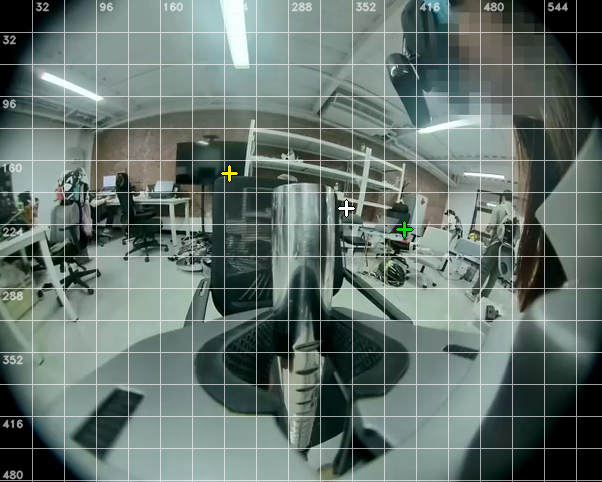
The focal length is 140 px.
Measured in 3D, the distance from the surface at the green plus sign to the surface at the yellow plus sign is 3.5 metres.
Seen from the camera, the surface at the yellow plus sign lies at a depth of 2.1 metres.
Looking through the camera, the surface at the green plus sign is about 2.7 metres away.
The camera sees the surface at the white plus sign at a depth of 3.2 metres.
